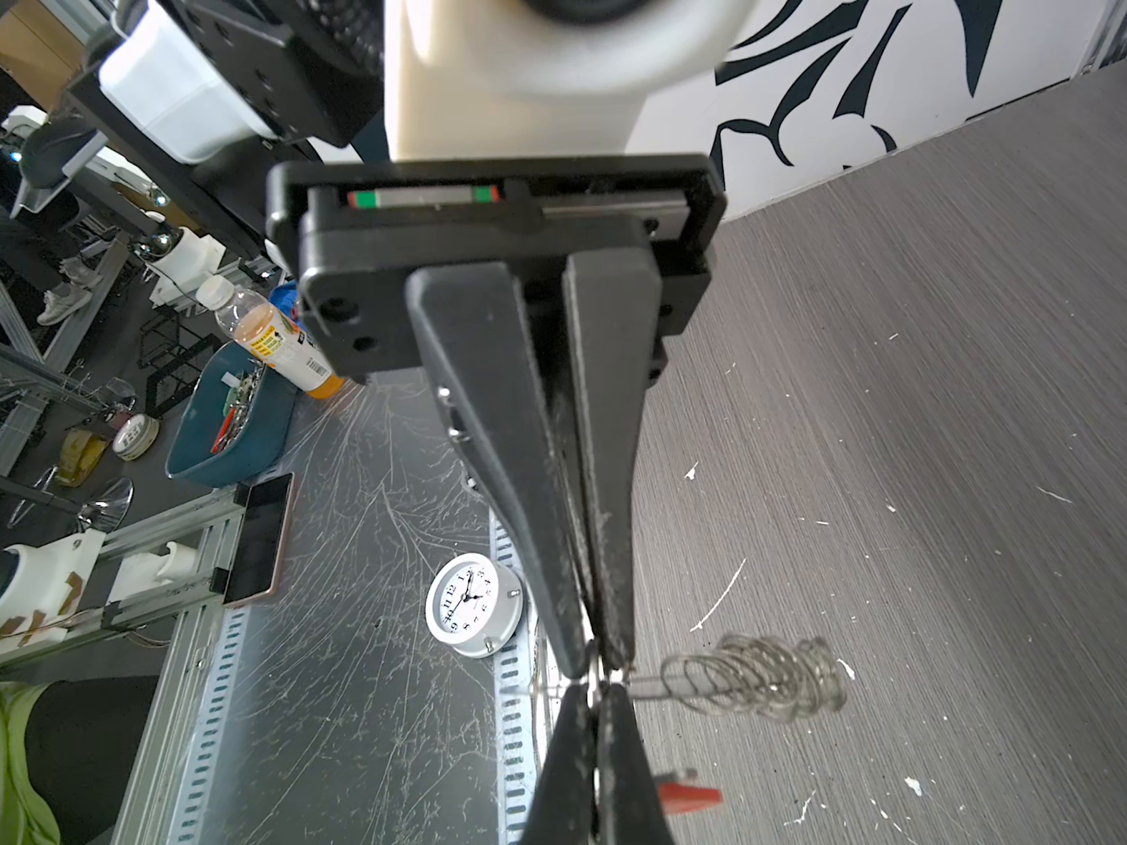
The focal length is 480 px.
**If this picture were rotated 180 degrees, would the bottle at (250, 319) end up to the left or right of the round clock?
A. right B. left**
A.

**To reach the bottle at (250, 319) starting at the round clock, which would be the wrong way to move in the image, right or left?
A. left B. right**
B.

